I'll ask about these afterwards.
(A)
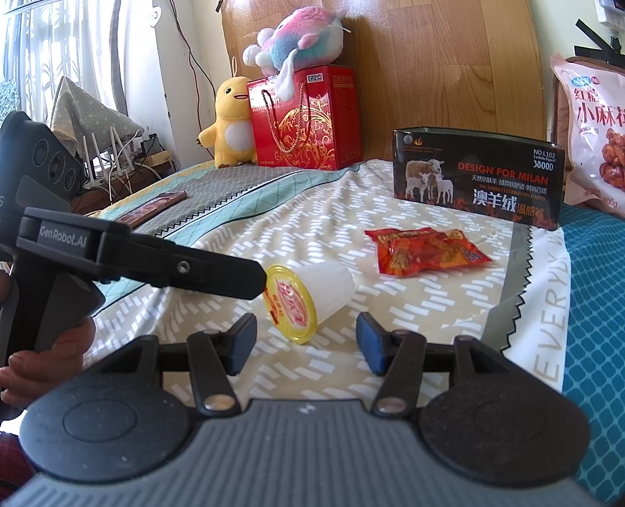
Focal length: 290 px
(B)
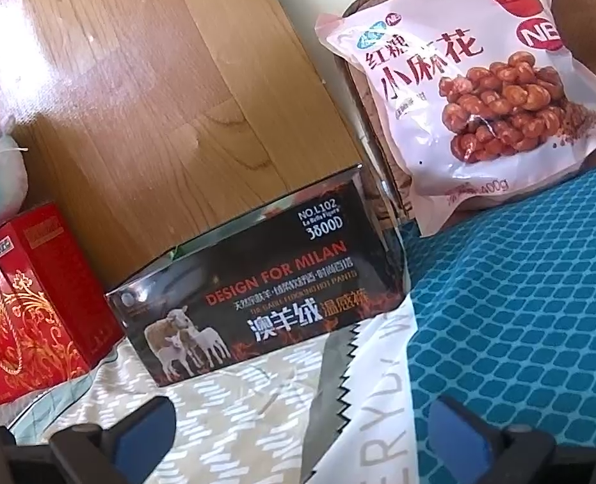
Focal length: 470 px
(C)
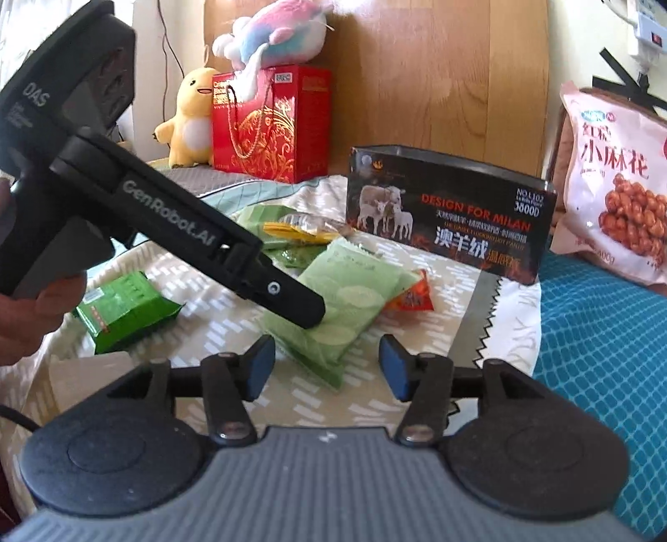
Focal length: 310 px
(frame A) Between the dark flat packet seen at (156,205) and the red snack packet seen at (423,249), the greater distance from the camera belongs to the dark flat packet.
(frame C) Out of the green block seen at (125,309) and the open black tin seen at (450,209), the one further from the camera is the open black tin.
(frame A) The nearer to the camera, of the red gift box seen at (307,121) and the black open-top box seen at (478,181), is the black open-top box.
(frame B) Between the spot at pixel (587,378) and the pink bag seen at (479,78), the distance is 26.9 centimeters.
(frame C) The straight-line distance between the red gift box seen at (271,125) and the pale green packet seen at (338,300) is 40.1 centimeters.
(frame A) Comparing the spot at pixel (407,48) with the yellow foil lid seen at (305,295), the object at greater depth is the spot at pixel (407,48).
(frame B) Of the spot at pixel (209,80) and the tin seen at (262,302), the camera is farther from the spot at pixel (209,80).
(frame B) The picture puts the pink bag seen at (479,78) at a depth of 34.8 centimeters.
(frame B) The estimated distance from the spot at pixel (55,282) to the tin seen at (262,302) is 31.7 centimeters.
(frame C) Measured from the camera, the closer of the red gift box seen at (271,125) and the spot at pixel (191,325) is the spot at pixel (191,325).
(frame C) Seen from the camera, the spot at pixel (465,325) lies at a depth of 18.4 centimeters.
